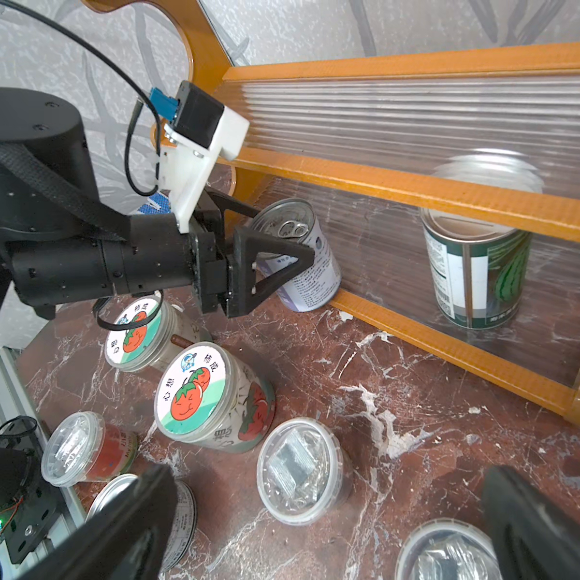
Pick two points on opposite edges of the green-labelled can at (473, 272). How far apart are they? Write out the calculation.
Actual span ~ 6.9 cm
Endpoints: (430, 265), (522, 282)
Span in the image = sqrt((522 - 430)**2 + (282 - 265)**2) = 94 px
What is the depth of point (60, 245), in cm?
21.5
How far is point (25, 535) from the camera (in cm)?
38.1
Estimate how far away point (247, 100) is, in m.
0.384
